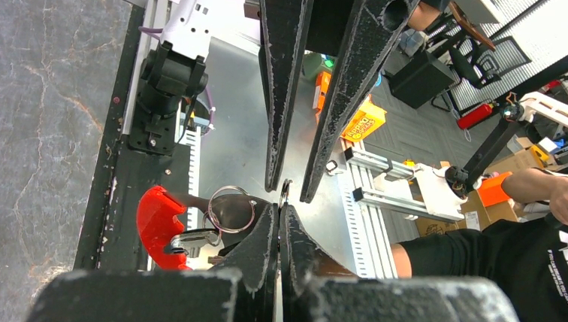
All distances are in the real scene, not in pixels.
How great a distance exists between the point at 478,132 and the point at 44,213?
4416 millimetres

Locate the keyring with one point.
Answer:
[229,210]

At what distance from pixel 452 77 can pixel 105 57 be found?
122.98 inches

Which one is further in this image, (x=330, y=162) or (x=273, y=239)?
(x=330, y=162)

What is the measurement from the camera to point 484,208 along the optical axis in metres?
1.94

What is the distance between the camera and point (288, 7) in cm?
10.9

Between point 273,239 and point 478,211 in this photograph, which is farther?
point 478,211

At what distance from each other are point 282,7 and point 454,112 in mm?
4315

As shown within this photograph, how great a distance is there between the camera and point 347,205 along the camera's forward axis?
2.398 feet

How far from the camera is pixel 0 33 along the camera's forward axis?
0.48 m

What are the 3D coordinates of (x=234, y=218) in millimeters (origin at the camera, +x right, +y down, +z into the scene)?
(-24, 28, 157)

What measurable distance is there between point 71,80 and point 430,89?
3118 millimetres

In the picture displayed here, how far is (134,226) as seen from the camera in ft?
1.49

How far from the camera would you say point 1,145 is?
0.41m

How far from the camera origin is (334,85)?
4.69 inches

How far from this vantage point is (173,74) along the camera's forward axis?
45.8 cm

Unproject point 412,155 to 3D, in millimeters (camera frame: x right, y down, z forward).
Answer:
(1065, -46, 2696)

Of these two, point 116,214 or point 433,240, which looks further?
point 433,240
